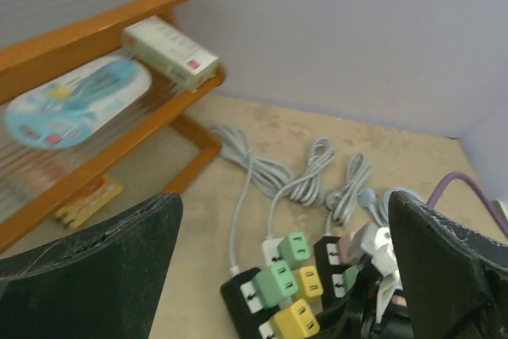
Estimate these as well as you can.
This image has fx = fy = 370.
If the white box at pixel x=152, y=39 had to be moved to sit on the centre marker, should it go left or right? Right.
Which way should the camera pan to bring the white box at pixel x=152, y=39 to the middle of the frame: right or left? Left.
